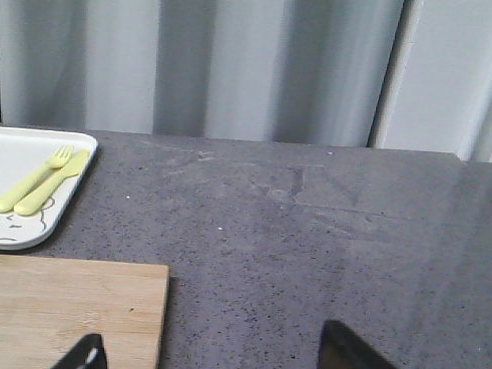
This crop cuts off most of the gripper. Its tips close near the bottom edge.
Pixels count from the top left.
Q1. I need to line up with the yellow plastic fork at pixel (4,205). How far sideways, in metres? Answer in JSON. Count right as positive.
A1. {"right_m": -0.214}

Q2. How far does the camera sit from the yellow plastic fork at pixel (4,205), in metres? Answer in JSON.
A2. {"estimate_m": 0.509}

